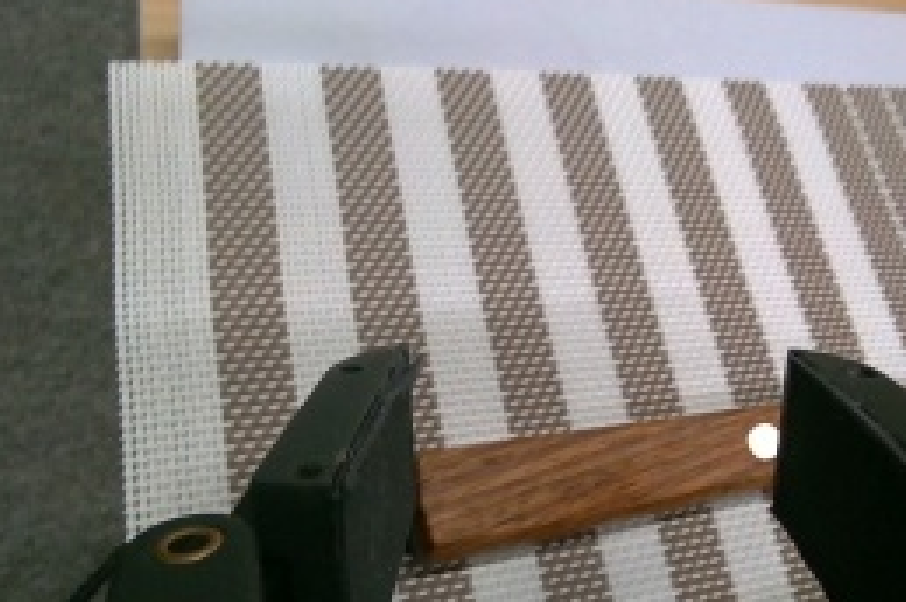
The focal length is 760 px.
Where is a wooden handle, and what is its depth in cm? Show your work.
Location: (533, 488)
Edges: (593, 432), (604, 519)
Span in the image = sqrt((604 - 593)^2 + (519 - 432)^2) = 88 px
Real span ≈ 1.4 cm
Depth = focal length * real span / span in the image = 760 * 1.4 / 88 = 12.1 cm
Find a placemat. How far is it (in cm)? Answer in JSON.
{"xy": [610, 232], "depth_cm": 15.4}
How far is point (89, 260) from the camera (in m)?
0.841
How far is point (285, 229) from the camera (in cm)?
13.6
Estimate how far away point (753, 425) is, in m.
0.134
